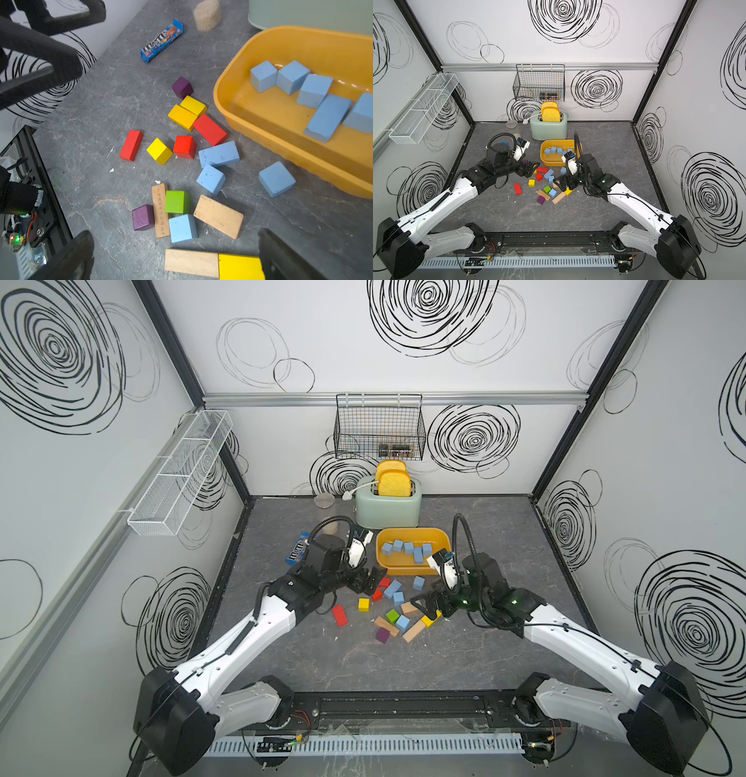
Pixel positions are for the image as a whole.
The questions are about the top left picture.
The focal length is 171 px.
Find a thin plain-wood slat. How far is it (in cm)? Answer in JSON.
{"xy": [161, 210], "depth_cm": 27.2}
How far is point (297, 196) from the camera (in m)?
0.223
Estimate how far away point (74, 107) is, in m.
0.518
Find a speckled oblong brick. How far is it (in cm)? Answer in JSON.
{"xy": [218, 153], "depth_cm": 27.1}
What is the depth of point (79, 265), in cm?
8.2
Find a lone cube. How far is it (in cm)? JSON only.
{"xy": [277, 179], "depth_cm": 21.4}
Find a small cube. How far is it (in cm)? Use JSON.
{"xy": [211, 179], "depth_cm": 24.5}
